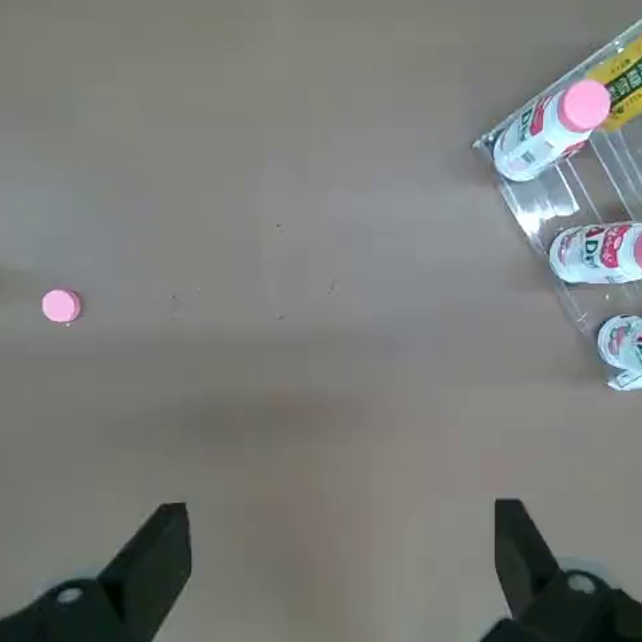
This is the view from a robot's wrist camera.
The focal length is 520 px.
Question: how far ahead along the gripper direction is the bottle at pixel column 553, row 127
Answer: 32.0 centimeters.

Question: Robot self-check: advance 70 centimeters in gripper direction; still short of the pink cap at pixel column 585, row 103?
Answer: No.

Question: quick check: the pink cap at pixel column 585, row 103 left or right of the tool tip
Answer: Right.

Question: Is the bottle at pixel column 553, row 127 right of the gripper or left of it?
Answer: Right.

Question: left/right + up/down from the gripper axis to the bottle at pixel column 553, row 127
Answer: 16.3 centimeters right, 19.0 centimeters up.

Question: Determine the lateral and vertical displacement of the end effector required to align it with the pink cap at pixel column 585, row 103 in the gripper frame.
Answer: 18.0 centimeters right, 20.3 centimeters up.

